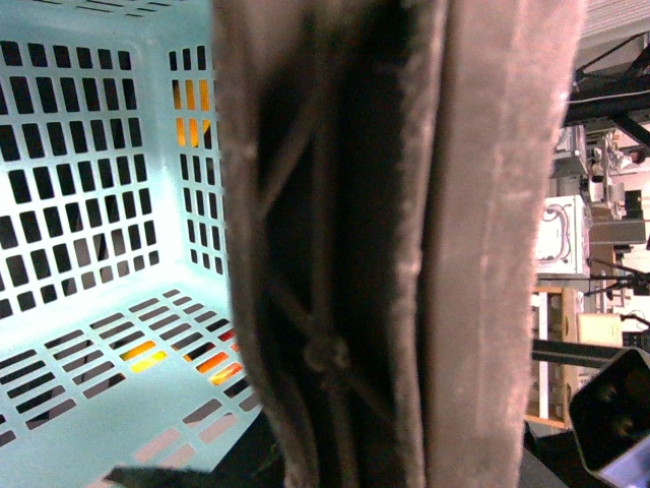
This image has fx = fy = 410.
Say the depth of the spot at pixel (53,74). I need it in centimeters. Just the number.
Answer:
25.0
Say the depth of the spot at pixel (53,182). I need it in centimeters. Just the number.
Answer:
26.8
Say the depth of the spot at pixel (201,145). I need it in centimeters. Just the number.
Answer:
30.1
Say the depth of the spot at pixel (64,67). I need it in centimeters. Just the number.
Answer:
25.5
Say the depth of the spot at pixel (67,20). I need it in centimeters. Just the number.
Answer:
24.3
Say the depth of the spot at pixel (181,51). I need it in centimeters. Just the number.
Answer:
27.8
